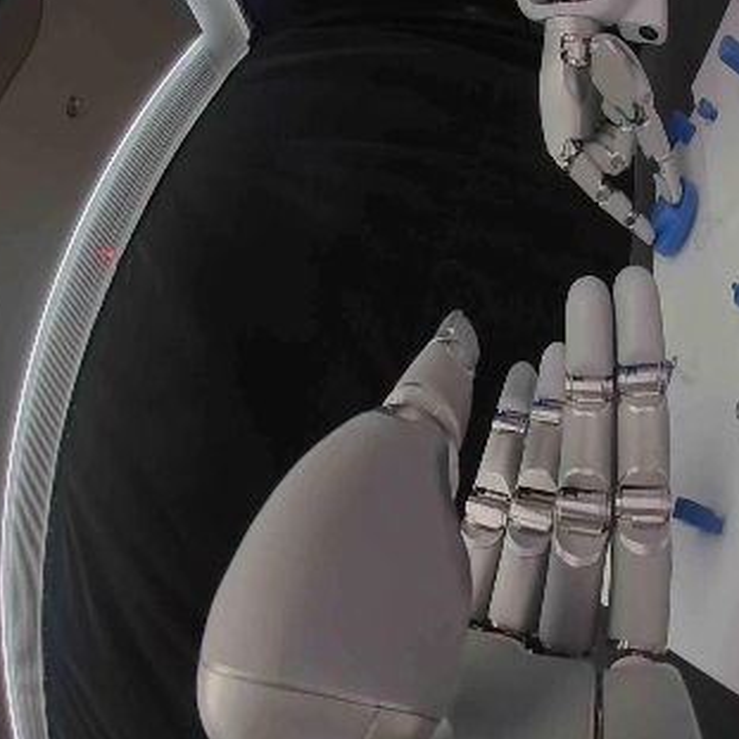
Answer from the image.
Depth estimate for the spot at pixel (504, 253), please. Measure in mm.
654 mm.
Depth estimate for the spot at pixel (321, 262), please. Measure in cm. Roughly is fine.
75 cm.
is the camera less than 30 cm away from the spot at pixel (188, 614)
No.
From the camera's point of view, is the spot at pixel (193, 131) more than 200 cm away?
No.
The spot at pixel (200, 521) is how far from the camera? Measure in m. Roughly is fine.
0.66 m.
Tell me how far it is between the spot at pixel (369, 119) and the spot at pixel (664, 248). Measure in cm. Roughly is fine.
85 cm.
